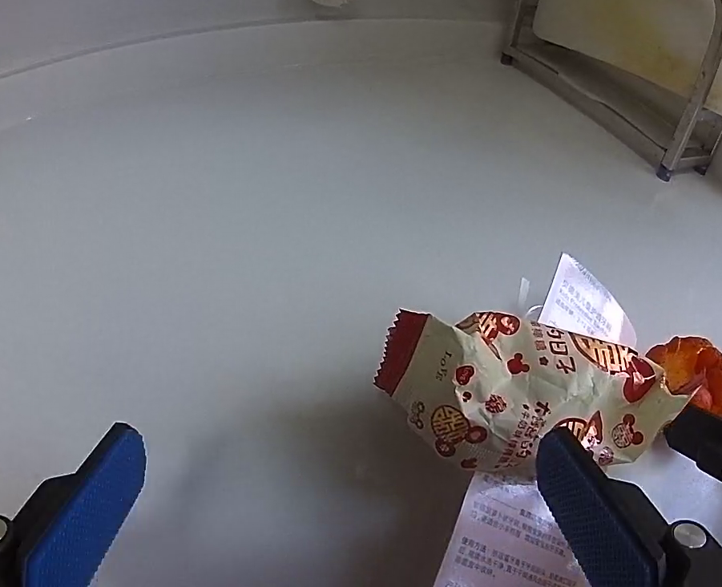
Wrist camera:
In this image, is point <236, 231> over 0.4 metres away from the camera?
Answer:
No
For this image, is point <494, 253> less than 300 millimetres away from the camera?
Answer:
Yes
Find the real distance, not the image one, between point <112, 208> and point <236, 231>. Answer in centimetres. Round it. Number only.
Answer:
7
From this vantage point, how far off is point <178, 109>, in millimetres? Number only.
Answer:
313
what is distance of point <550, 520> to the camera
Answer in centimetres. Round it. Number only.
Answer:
13
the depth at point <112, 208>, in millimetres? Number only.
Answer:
232
